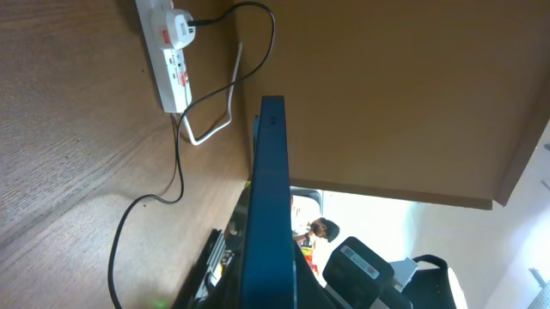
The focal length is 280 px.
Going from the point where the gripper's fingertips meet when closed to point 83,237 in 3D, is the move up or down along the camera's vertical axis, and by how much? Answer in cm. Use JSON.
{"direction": "down", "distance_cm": 6.0}

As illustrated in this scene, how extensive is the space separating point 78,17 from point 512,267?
12.189 ft

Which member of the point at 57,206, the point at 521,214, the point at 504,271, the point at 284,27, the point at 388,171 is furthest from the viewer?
the point at 504,271

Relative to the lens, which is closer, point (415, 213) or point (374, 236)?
point (415, 213)

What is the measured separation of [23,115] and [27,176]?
5.5 cm

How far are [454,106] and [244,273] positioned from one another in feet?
2.678

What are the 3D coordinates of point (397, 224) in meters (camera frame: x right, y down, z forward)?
(1.224, 0.697, 2.791)

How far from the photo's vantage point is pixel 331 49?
0.716m

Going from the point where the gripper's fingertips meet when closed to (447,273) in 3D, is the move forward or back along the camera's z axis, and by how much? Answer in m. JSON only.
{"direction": "forward", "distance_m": 0.158}

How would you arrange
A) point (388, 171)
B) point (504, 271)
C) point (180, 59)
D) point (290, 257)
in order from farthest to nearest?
point (504, 271) > point (388, 171) > point (180, 59) > point (290, 257)

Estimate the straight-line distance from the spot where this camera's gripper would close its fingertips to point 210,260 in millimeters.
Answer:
585

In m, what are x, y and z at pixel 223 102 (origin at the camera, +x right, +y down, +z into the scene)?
(-0.129, -0.132, 0.700)

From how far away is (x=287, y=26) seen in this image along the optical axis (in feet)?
2.349

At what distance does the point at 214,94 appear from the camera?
0.639 meters

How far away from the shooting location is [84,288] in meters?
0.318

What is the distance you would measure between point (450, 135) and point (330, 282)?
0.697 metres

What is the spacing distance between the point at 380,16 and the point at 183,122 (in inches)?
20.41

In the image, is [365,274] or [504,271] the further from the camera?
[504,271]

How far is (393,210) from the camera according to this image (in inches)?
107.74

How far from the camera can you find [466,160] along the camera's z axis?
780 mm

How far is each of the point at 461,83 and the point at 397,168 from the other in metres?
0.284

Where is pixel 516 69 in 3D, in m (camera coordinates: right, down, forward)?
(0.565, -0.199, 0.647)

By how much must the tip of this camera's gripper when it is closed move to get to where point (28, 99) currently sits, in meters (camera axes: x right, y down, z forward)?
(-0.221, -0.083, 0.154)

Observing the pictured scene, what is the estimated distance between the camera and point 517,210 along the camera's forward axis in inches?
97.25

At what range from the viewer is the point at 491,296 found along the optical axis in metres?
2.913

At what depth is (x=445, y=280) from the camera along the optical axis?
0.248 m
